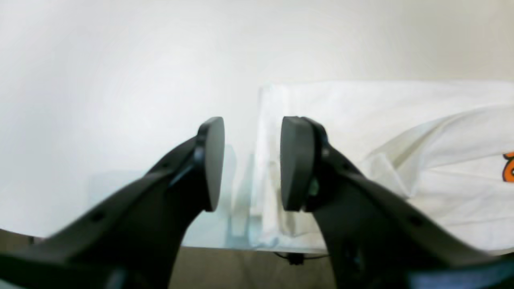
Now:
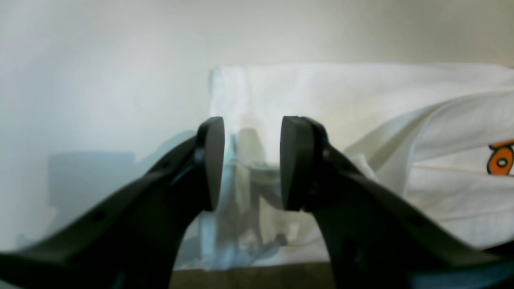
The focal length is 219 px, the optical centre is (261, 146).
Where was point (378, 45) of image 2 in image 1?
[397, 67]
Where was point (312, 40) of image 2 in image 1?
[341, 64]
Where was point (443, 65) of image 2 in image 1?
[456, 83]
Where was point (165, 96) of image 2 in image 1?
[226, 108]
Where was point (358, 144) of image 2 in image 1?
[381, 149]
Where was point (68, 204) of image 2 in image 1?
hidden
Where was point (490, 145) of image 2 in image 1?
[504, 154]
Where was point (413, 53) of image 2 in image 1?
[428, 74]
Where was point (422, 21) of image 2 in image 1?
[435, 48]
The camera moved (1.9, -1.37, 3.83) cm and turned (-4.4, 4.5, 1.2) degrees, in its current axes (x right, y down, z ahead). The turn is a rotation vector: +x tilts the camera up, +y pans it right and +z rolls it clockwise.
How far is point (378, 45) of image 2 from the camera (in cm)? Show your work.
Same point in image 1: (397, 67)
Lens distortion: small
With the camera's turn undone = (397, 67) rotated by (4.4, -4.5, -1.2) degrees = (376, 49)
Parallax in y = 49 - 45 = 4 px, too small to triangulate
Depth by eye: about 17.1 cm
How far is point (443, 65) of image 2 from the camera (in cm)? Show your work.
Same point in image 1: (456, 83)
Lens distortion: small
With the camera's turn undone = (456, 83) rotated by (4.4, -4.5, -1.2) degrees = (430, 65)
Parallax in x = 430 - 443 = -13 px
Pixels from centre = 430 - 261 = 169 px
Depth = (focal length * move right - pixels from centre * move ahead) / parallax = (219 * 1.9 - 169 * 3.83) / (-13) = (416.1 - 647.27) / (-13) = -231.17 / (-13) = 17.8 cm
